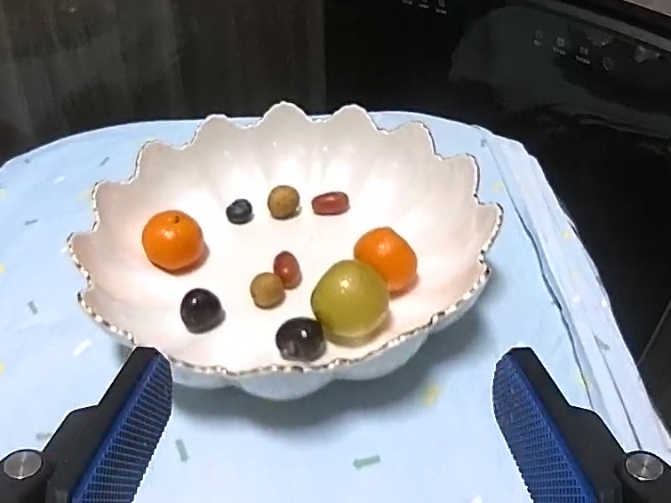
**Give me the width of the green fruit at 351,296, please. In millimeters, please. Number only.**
45

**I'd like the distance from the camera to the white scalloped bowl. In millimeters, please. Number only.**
435

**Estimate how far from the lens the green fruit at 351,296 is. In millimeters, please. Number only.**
317

